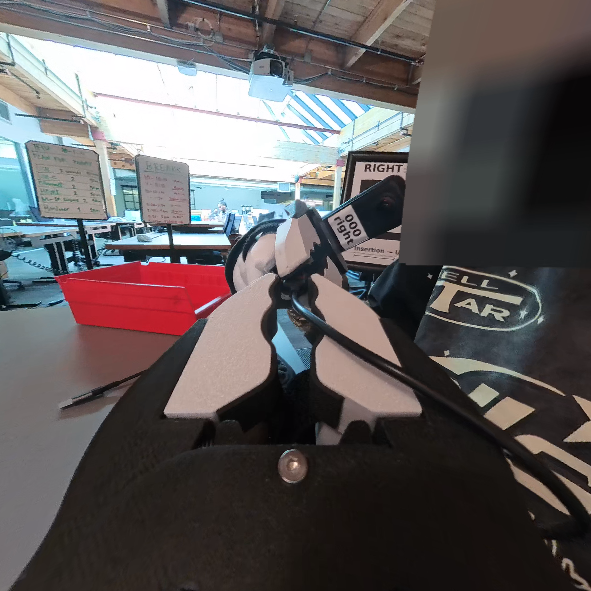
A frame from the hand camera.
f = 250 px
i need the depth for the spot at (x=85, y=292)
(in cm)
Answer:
47.6 cm
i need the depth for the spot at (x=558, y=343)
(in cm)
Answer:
19.3 cm
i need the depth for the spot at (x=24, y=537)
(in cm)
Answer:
17.5 cm
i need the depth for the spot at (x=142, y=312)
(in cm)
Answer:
47.2 cm
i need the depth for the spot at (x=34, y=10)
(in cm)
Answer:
276.6 cm
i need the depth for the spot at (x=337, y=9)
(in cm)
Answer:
303.5 cm
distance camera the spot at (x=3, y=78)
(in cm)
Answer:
421.8 cm
